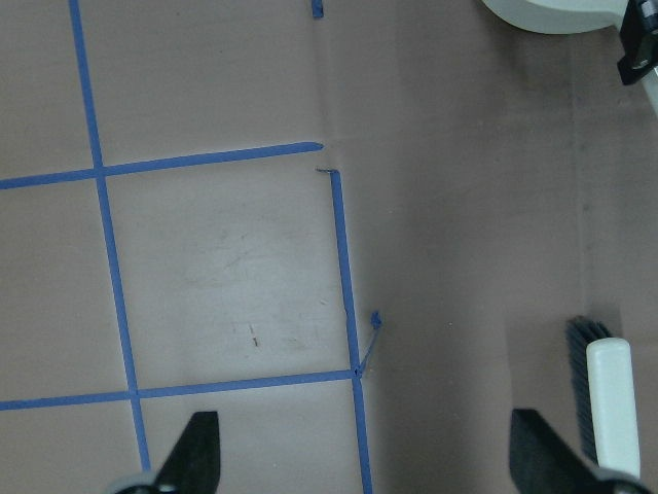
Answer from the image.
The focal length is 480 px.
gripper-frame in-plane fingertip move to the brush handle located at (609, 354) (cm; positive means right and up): [+24, -7]
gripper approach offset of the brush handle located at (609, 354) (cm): 27
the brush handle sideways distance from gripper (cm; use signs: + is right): +24
